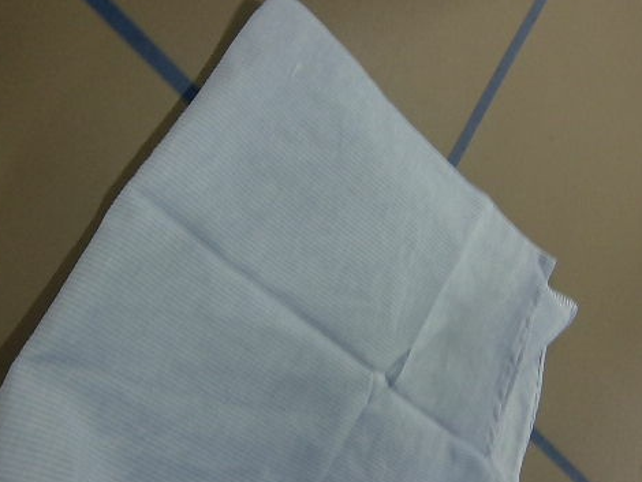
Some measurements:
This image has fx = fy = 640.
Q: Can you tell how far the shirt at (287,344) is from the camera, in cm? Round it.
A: about 35 cm
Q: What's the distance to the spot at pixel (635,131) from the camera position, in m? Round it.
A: about 0.58 m
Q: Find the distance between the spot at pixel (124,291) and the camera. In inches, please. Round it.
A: about 12 in
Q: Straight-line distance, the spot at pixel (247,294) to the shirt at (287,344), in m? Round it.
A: about 0.04 m
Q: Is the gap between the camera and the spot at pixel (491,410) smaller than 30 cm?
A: no
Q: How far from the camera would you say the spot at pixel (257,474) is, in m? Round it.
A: about 0.34 m
